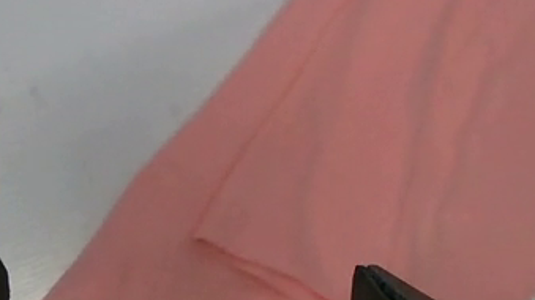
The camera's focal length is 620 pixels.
How far am I from the pink cloth at (467,109), measured at the fingertips? Answer in a sentence.
The fingertips are 12.6 inches from the pink cloth at (467,109).
